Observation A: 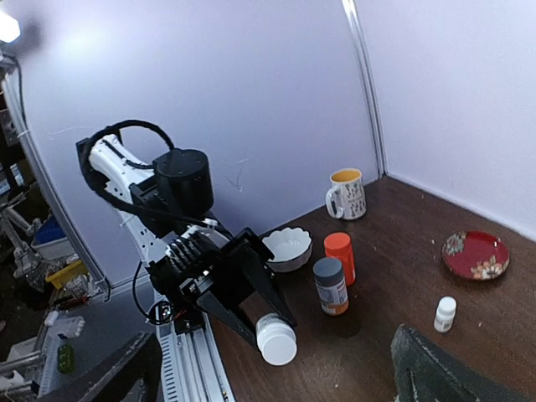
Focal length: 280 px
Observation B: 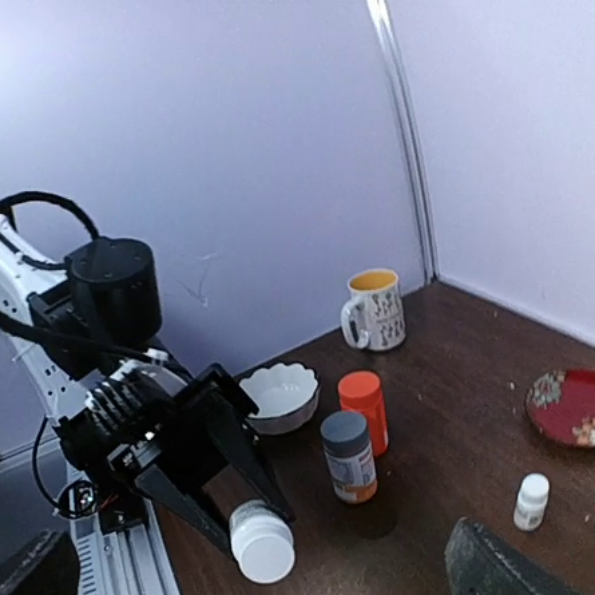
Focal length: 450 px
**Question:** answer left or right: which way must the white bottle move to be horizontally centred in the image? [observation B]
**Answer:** Left

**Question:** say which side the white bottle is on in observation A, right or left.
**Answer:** Right

